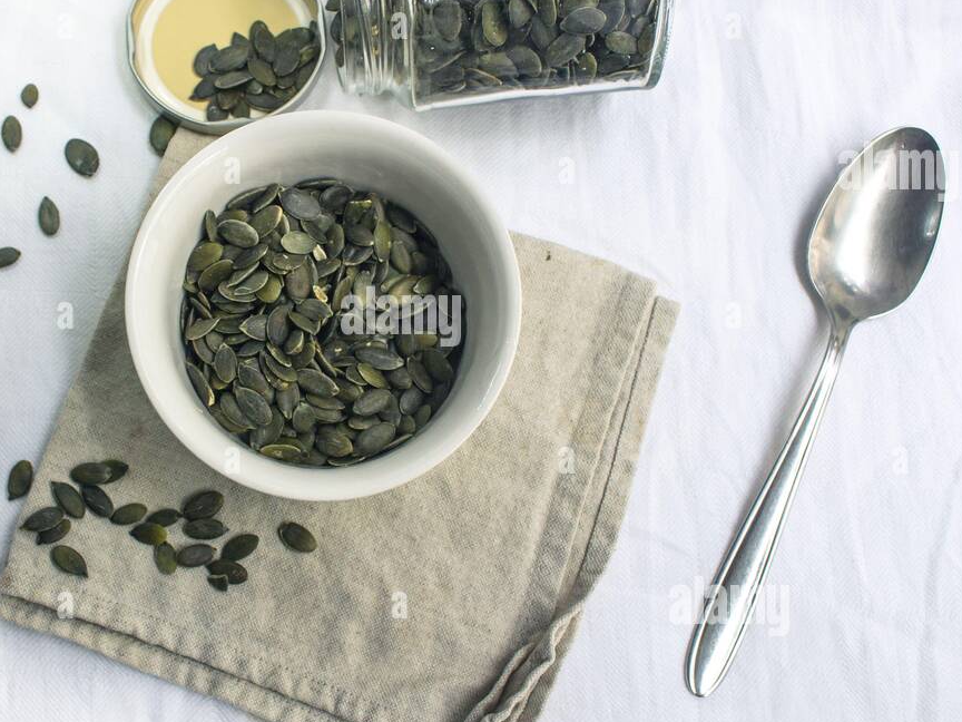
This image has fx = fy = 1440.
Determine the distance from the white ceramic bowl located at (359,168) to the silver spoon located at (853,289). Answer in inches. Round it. roughly 7 inches
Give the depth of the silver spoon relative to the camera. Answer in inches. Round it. About 19 inches from the camera.
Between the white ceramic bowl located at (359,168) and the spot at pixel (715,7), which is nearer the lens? The white ceramic bowl located at (359,168) is the nearer one.
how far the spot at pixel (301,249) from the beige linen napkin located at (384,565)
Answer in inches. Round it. Approximately 4 inches.
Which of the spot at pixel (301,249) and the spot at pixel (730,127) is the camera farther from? The spot at pixel (730,127), I'd say.
